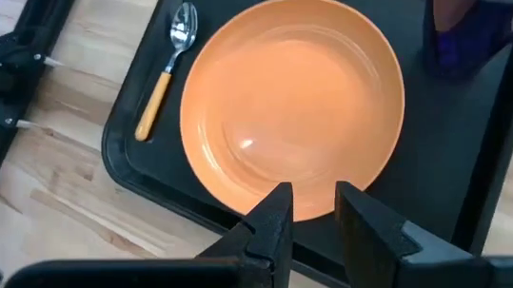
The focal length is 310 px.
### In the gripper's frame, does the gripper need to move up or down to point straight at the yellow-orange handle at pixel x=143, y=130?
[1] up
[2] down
2

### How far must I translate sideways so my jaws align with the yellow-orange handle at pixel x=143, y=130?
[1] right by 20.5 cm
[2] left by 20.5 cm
2

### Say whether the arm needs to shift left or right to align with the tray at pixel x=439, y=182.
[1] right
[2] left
1

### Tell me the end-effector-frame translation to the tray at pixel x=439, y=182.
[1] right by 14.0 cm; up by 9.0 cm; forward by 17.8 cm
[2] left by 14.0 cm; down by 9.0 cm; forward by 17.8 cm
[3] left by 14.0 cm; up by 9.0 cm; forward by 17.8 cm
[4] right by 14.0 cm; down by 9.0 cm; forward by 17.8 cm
4

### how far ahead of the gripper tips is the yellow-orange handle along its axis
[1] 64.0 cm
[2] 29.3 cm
2

